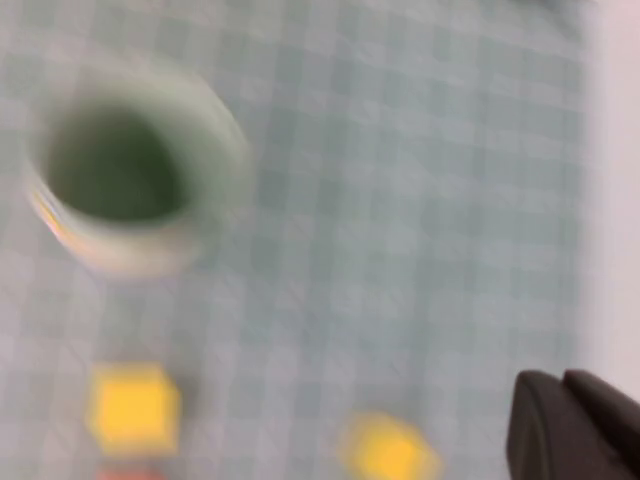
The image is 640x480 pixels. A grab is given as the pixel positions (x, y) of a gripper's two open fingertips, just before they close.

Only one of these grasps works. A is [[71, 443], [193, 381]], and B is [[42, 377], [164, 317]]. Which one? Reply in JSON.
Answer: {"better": "A", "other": "misses"}

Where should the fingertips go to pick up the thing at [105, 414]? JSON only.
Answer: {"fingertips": [[74, 408], [190, 405]]}

